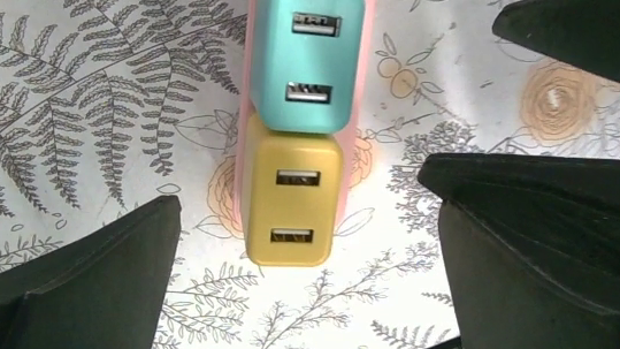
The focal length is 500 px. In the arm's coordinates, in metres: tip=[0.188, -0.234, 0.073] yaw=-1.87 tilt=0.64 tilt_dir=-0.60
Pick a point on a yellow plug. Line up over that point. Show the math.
Yellow plug: pixel (292, 161)
Going straight down, the gripper lands at: (310, 205)
Gap right in the picture ≈ -0.006 m
Gap up in the picture ≈ 0.017 m
Picture right, in the arm's axes = (cos(yaw), sin(yaw)) = (cos(-1.87), sin(-1.87)) = (-0.295, -0.956)
Picture up, in the arm's axes = (-sin(yaw), cos(yaw)) = (0.956, -0.295)
Move = gap right × picture right + gap up × picture up = -0.006 × (-0.295, -0.956) + 0.017 × (0.956, -0.295) = (0.018, 0.001) m
Target = tip + move = (0.188, -0.234) + (0.018, 0.001) = (0.206, -0.233) m
Length of the move = √(0.018² + 0.001²) = 0.018 m
Lined up before moving (within 0.02 m)? 0.018 < 0.02, so yes
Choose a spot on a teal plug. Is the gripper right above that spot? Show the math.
Teal plug: pixel (310, 10)
Going straight down, the gripper lands at: (310, 205)
Gap right in the picture ≈ -0.002 m
Gap up in the picture ≈ 0.057 m
Picture right, in the arm's axes = (cos(yaw), sin(yaw)) = (cos(-1.87), sin(-1.87)) = (-0.295, -0.956)
Picture up, in the arm's axes = (-sin(yaw), cos(yaw)) = (0.956, -0.295)
Move = gap right × picture right + gap up × picture up = -0.002 × (-0.295, -0.956) + 0.057 × (0.956, -0.295) = (0.055, -0.015) m
Target = tip + move = (0.188, -0.234) + (0.055, -0.015) = (0.243, -0.249) m
Length of the move = √(0.055² + (-0.015)²) = 0.057 m
Lined up (within 0.02 m)? 0.057 ≥ 0.02, so no
